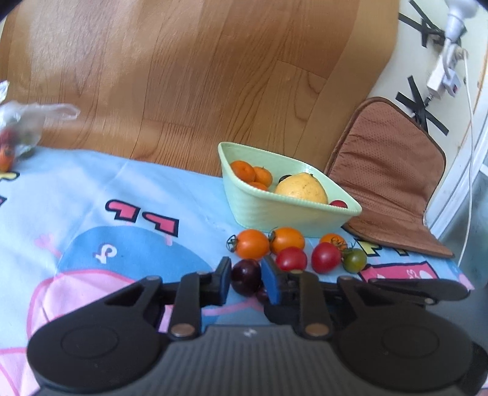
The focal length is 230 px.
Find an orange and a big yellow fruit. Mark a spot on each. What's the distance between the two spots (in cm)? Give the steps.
Orange: at (241, 168), depth ~ 29.2 cm
Big yellow fruit: at (302, 186), depth ~ 24.1 cm
Difference in the image plane ~ 7.3 cm
Depth difference = 29.2 - 24.1 = 5.1 cm
Distance = sqrt(difference in the image plane**2 + depth difference**2) = sqrt(7.3**2 + 5.1**2) = 8.9 cm
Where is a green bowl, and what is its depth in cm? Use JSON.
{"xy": [265, 210], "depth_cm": 21.8}
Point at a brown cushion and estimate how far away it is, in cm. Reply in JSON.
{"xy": [385, 161], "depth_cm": 39.1}
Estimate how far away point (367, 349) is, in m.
0.047
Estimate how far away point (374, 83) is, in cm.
30.5
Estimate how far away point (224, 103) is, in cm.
31.9
